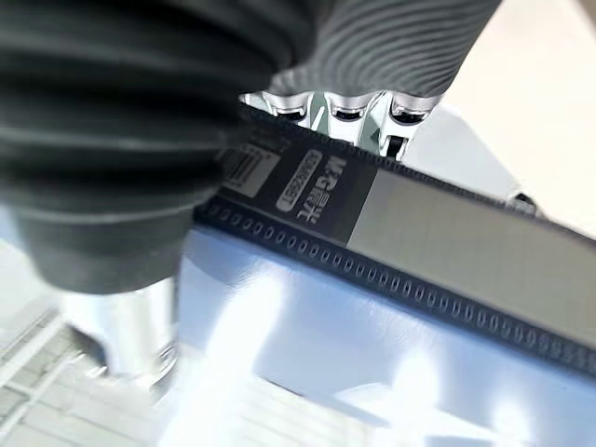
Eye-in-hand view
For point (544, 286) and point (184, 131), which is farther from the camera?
Point (544, 286).
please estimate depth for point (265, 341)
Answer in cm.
Around 13.6 cm.
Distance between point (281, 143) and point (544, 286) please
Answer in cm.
Around 9.4 cm.
